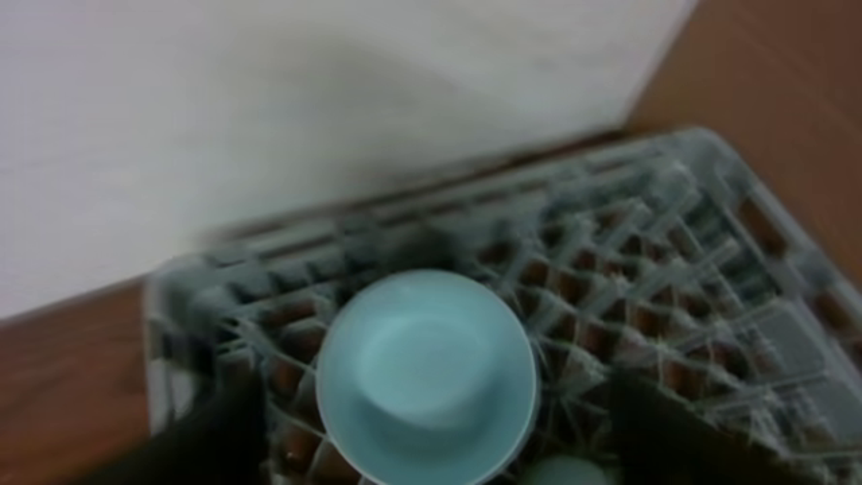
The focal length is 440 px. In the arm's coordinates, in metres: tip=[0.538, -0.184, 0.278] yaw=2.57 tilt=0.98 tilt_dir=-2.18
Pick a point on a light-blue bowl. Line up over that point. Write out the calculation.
Light-blue bowl: at (428, 379)
Spot straight below the gripper: (410, 464)
Gap right in the image ≈ 0.011 m
Gap up in the image ≈ 0.048 m
Image right, in the arm's axes = (cos(yaw), sin(yaw)) = (cos(2.57), sin(2.57)) = (-0.841, 0.541)
Image up, in the arm's axes = (-sin(yaw), cos(yaw)) = (-0.541, -0.841)
Move = gap right × image right + gap up × image up = 0.011 × (-0.841, 0.541) + 0.048 × (-0.541, -0.841) = (-0.035, -0.034) m
Goal = tip + move = (0.538, -0.184) + (-0.035, -0.034) = (0.503, -0.218) m
Distance to move = √((-0.035)² + (-0.034)²) = 0.049 m
Lined up before the move (within 0.02 m)? 0.049 ≥ 0.02, so no
